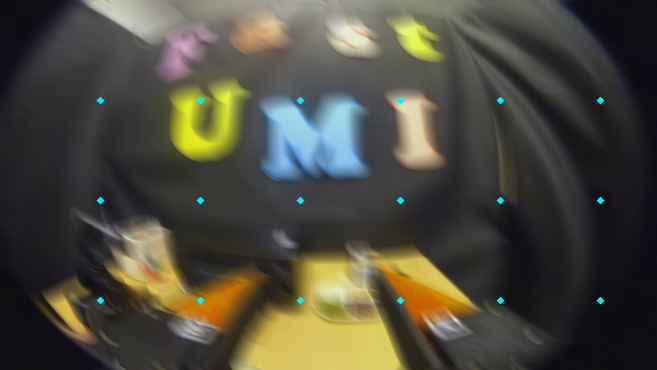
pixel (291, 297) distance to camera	17.5 inches
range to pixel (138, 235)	17.3 inches
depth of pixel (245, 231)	22.0 inches
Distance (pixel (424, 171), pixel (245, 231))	26.2 inches
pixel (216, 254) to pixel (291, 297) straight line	8.1 inches
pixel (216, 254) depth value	16.8 inches
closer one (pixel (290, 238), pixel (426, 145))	Pixel (290, 238)
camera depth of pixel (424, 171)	30.5 inches
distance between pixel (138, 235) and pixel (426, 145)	40.9 inches
